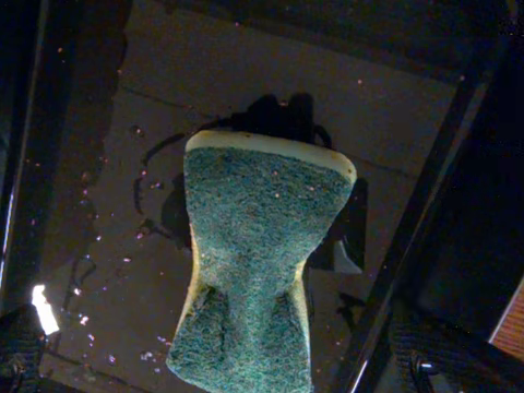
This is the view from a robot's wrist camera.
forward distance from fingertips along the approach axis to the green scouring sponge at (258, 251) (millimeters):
28
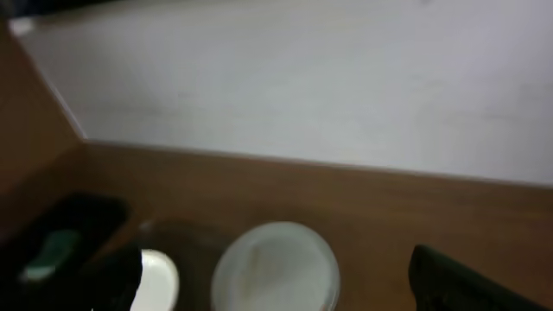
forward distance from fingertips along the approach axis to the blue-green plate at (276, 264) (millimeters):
261
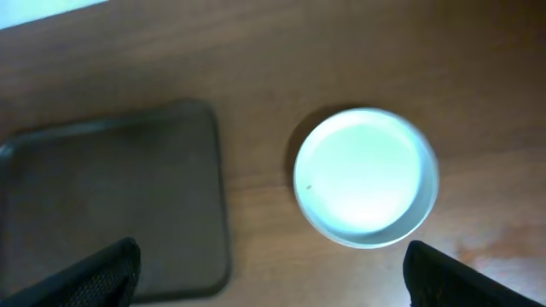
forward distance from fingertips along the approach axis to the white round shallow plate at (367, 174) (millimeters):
276
